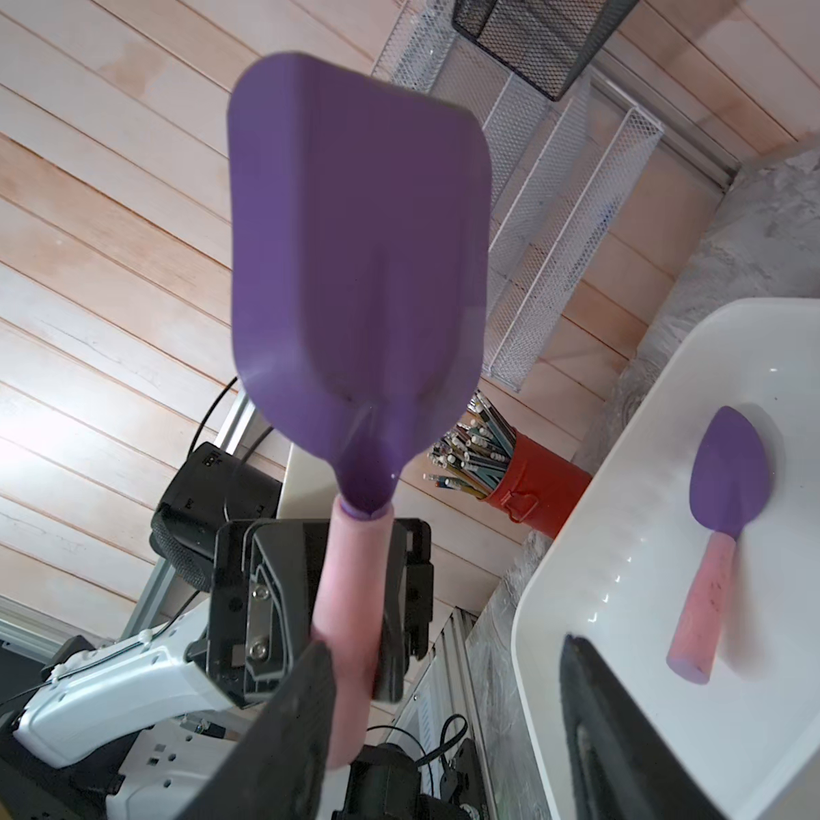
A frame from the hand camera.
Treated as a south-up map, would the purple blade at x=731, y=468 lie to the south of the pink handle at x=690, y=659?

yes

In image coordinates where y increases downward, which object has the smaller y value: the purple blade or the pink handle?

the purple blade

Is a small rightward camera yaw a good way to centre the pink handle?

yes

